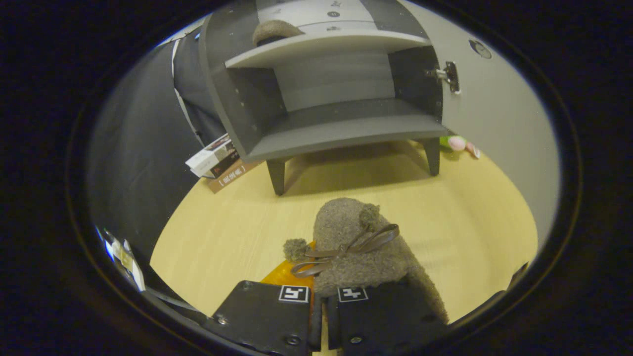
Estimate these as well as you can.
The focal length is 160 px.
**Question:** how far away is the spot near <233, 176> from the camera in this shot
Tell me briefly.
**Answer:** The depth of the spot near <233, 176> is 47.3 cm.

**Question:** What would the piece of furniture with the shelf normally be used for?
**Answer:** It is normally used for storing or displaying things.

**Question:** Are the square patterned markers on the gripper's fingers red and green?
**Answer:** No, the square markers are black and white.

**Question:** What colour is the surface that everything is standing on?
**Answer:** It is a pale yellow, light wood colour.

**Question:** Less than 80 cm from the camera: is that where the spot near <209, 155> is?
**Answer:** Yes.

